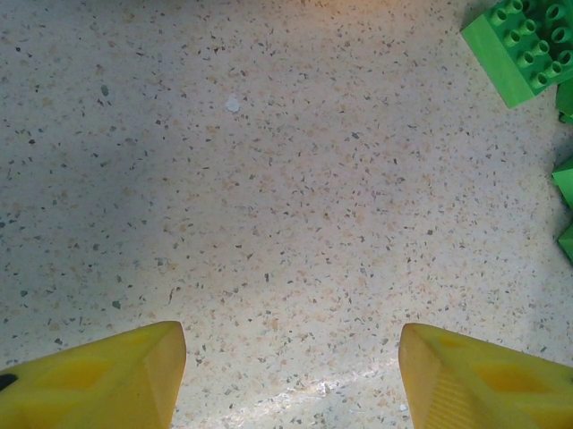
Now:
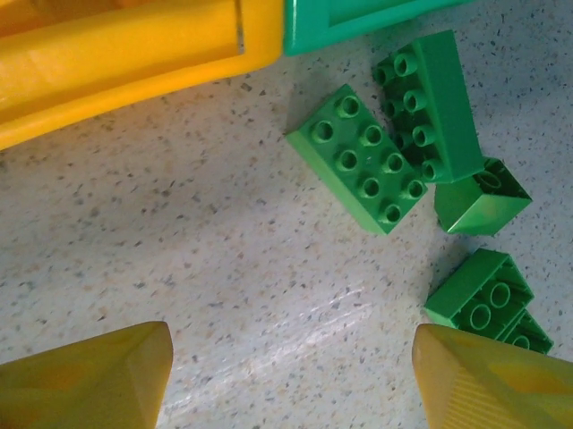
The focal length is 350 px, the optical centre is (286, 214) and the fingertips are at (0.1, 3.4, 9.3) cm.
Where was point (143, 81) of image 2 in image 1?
out of view
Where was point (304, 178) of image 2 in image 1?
[471, 62]
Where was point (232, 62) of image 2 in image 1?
out of view
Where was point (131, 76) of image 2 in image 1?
out of view
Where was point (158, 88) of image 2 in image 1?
out of view
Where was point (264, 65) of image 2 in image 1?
out of view
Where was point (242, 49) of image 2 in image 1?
out of view
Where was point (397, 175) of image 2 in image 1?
[542, 59]
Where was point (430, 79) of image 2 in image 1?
out of view
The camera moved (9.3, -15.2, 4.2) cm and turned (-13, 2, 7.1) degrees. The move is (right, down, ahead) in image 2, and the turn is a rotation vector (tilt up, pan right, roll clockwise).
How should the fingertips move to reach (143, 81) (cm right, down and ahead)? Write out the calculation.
Match in image 1: out of view, so can't triangulate
Estimated depth ≈ 11.2 cm
Right of the camera = (x - centre x) · depth / focal length = (143 - 286) · 11.2 / 350 = -4.6 cm
Down from the camera = (y - centre y) · depth / focal length = (81 - 214) · 11.2 / 350 = -4.3 cm
Offset = (right, down, depth) - fingertips = (-4.6, -4.3, 11.2) - (0.1, 3.4, 9.3) = (-4.7, -7.7, 1.9) cm
Would closing now pinch that exact spot? no
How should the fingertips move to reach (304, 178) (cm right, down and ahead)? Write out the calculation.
Match in image 1: (471, 62)
Lens distortion: small
Corrected for the turn = (471, 62) rotated by (13, -2, -7.1) degrees = (454, -66)
Disparity in y = -66 - 178 = -244 px
Pixels from centre = -66 - 214 = -280 px
Depth = (focal length · move down - pixels from centre · move ahead) / disparity = (350 · (-15.2) - (-280) · 4.2) / (-244) = (-5320 - (-1176)) / (-244) = -4144 / (-244) = 17.0 cm
Right of the camera = (x - centre x) · depth / focal length = (304 - 286) · 17.0 / 350 = 0.9 cm
Down from the camera = (y - centre y) · depth / focal length = (178 - 214) · 17.0 / 350 = -1.7 cm
Offset = (right, down, depth) - fingertips = (0.9, -1.7, 17.0) - (0.1, 3.4, 9.3) = (0.8, -5.1, 7.7) cm
Would closing now pinch that exact spot? no
